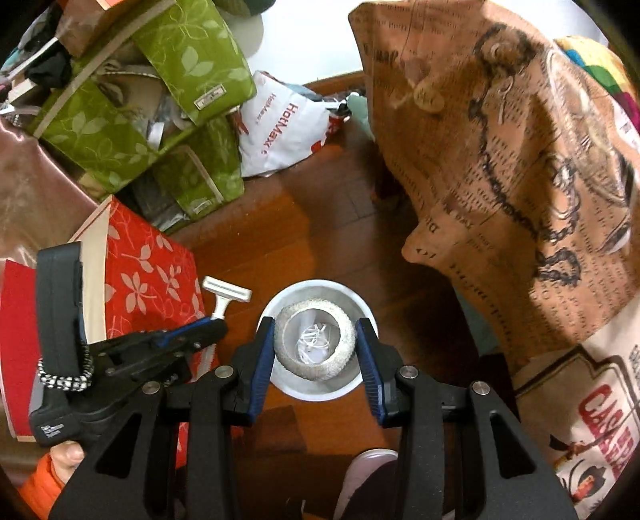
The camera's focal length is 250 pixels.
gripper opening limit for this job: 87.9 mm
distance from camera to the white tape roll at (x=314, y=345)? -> It's roughly 4.5 inches from the lens.
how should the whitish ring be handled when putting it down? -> keep a steady grip on its outer sides and lower it gently before opening the fingers.
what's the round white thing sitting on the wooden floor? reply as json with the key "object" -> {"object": "bowl"}
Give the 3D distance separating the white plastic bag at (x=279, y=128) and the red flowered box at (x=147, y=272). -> The distance is about 19.6 inches.
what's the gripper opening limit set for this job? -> 87.9 mm
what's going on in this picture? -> a black gripper with blue-edged fingertips holds a whitish ring over a white bowl, with bags and boxes crowded around on a brown wooden floor.
